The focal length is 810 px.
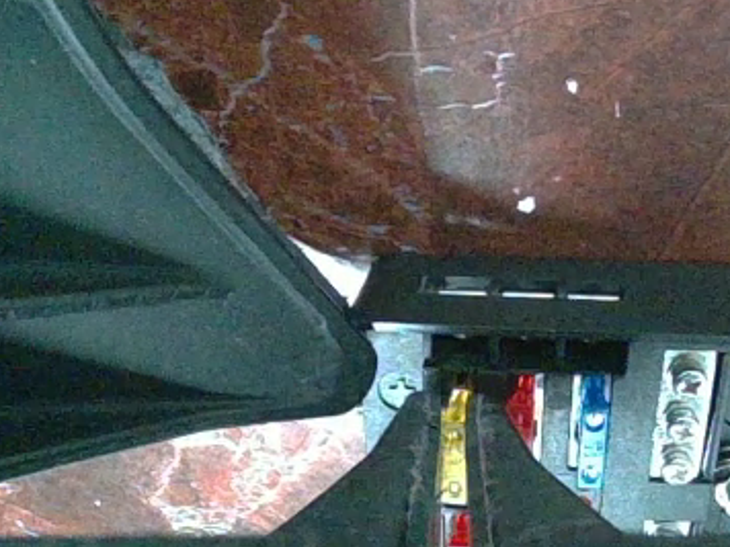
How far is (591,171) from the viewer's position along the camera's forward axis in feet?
0.504

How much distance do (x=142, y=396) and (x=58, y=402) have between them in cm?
1.1

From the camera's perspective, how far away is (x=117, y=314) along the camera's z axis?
11.8 cm

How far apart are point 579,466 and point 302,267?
0.215 feet

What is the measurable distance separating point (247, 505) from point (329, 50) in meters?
0.117

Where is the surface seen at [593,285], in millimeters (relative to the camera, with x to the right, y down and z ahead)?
(43, 2, 148)

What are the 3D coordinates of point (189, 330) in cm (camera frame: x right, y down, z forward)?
(-2.6, 0.9, 12.4)

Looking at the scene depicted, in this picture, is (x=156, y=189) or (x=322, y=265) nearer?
(x=156, y=189)

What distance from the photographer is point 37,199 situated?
0.355 ft

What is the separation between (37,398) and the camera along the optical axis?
4.62 inches

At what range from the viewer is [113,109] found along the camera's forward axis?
10.6 centimetres

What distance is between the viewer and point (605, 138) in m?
0.151

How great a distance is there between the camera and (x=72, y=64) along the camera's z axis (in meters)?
0.103

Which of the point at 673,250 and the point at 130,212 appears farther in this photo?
the point at 673,250

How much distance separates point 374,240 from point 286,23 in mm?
46

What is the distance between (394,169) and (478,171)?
1.7 centimetres

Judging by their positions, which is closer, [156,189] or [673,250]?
[156,189]

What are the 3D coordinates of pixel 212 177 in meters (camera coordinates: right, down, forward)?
(-0.021, -0.013, 0.114)

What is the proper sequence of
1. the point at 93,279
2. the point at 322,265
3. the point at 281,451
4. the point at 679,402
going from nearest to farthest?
the point at 93,279
the point at 679,402
the point at 322,265
the point at 281,451

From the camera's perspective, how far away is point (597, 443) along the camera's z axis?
146 mm

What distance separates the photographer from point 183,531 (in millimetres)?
221

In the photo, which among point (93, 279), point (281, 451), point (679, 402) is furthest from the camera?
point (281, 451)
